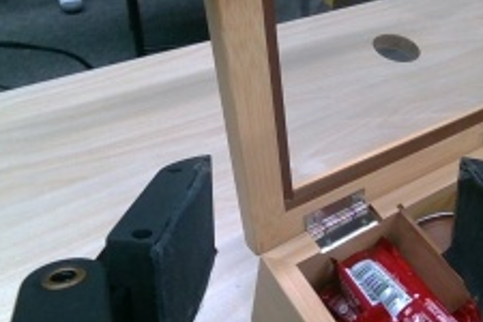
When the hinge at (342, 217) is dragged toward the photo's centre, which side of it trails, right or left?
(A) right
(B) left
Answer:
(A) right
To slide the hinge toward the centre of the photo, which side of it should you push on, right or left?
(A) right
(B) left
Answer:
(A) right
